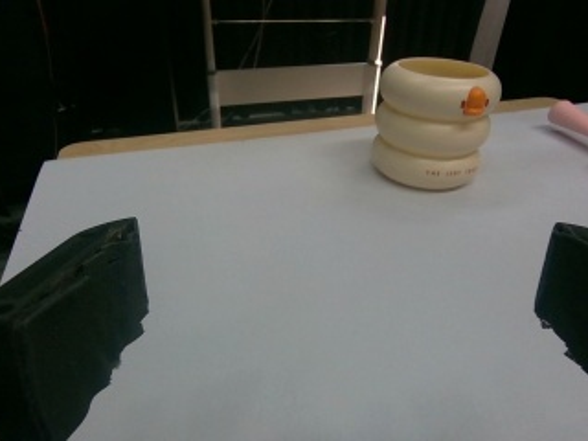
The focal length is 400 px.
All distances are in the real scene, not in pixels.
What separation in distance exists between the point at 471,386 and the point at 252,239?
169 millimetres

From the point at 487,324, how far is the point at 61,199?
33.5 cm

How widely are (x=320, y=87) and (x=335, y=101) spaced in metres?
0.239

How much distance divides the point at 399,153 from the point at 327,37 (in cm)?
168.1

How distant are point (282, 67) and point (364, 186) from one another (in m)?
1.670

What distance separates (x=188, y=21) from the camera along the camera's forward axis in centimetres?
158.2

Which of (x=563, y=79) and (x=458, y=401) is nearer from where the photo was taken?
(x=458, y=401)

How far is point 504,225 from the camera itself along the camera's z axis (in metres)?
0.317

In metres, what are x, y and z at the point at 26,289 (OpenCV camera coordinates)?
(-0.042, 0.011, 0.063)

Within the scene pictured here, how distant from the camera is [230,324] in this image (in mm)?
228

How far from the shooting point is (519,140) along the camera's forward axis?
47.3 cm

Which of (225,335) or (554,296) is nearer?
(554,296)

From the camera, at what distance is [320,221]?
317 mm

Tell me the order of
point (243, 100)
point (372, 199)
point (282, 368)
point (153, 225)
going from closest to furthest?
point (282, 368), point (153, 225), point (372, 199), point (243, 100)

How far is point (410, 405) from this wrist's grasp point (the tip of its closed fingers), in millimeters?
117

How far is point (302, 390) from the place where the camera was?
7.60 inches

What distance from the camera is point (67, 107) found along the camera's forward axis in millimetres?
1571

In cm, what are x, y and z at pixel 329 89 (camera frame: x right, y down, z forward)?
(17.0, -62.1, 188.1)

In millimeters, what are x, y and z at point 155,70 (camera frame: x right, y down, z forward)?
(-545, -590, 1579)

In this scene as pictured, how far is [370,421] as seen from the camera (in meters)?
0.180

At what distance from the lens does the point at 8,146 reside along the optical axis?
1286 mm

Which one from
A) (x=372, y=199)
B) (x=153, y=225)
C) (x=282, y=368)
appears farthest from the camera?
(x=372, y=199)

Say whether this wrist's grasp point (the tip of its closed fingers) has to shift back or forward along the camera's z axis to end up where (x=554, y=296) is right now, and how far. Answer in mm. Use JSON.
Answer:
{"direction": "back", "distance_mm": 30}

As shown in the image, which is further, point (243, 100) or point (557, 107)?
point (243, 100)

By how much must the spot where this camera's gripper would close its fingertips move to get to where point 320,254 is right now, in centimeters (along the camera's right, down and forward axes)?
(0.7, 1.6, 16.9)

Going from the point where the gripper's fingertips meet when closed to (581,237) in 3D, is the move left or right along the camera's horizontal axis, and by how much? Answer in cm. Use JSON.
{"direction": "right", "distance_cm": 4.5}

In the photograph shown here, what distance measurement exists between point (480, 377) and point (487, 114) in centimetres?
22.9
